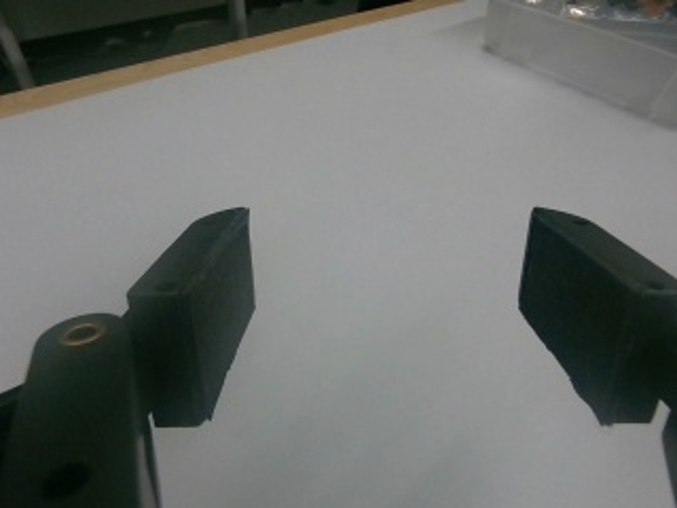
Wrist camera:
Q1. Point column 142, row 60 to the container located at column 642, row 64, how far? A rough figure will do.
A1. 1888 millimetres

Q2. Point column 434, row 392 to point column 625, row 282, how far? A rough figure will do.
A2. 129 millimetres

Q3. Point column 639, row 28 to point column 77, row 159, how far? A rough figure will do.
A3. 530 millimetres

Q4. Point column 496, row 223 to point column 673, row 301, how far? A rough figure will do.
A4. 208 millimetres

Q5. What depth does the camera see the container located at column 642, row 64 at? A rough figure will do.
A5. 361 millimetres

Q6. Range to point column 434, row 392? A rough figure will do.
A6. 189 millimetres

Q7. Along the optical axis, what's the offset from point column 625, row 282 to point column 496, row 223? A rough figure will do.
A7. 198 millimetres

